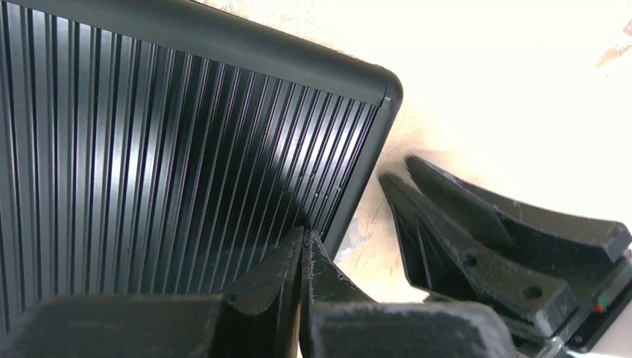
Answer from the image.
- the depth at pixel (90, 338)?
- roughly 3.1 centimetres
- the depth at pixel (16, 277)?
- roughly 12.2 centimetres
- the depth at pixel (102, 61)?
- roughly 9.8 centimetres
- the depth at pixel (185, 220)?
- roughly 13.1 centimetres
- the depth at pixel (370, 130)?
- roughly 13.9 centimetres
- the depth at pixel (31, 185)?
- roughly 10.9 centimetres
